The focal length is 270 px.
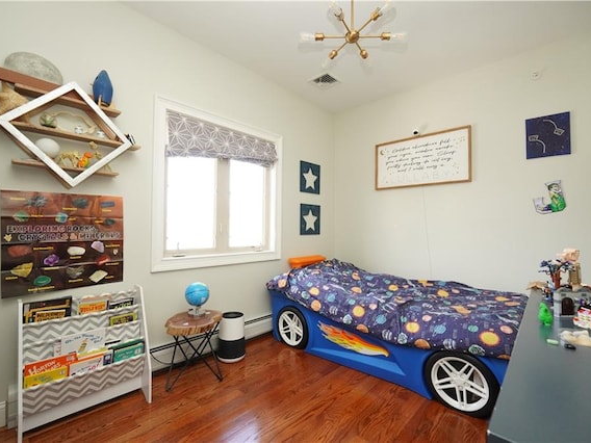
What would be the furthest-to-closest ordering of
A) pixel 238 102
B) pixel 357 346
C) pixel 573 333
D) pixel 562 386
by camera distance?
pixel 238 102
pixel 357 346
pixel 573 333
pixel 562 386

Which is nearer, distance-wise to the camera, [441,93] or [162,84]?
[162,84]

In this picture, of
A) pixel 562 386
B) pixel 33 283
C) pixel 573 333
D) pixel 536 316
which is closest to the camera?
pixel 562 386

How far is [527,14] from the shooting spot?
6.77ft

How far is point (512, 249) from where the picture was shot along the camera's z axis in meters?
2.53

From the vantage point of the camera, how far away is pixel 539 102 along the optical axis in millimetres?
2425

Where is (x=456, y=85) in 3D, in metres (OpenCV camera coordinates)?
(1.67, -1.41, 2.86)

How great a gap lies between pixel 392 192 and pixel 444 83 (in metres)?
1.25

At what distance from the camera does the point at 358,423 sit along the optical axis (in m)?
1.61

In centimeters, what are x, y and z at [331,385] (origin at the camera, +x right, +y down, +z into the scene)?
(26, 119, 199)

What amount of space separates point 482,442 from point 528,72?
293 cm

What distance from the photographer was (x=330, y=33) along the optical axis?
229 cm

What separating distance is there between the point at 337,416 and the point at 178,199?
2.02 metres

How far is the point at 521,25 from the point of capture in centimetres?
218

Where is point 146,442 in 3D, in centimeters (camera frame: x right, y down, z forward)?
(-79, 117, 145)

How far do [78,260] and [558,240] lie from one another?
3.67m

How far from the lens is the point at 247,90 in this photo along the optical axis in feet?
9.22

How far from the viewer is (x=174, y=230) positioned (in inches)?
93.6

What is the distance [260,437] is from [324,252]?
7.88 feet

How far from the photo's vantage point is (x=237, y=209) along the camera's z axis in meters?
2.84

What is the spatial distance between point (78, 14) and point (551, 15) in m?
3.37

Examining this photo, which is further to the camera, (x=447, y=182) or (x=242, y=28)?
(x=447, y=182)

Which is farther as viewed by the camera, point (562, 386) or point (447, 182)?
point (447, 182)
